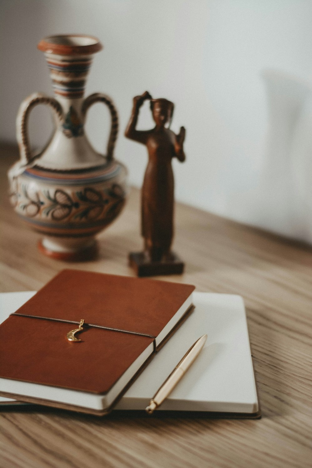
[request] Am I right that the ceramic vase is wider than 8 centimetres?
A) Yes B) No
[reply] A
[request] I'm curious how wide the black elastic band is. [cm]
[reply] 0.3 centimetres
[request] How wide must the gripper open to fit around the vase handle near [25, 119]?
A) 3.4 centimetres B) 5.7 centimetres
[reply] B
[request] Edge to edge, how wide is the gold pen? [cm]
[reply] 1.0 centimetres
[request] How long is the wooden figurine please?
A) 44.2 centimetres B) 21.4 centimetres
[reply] B
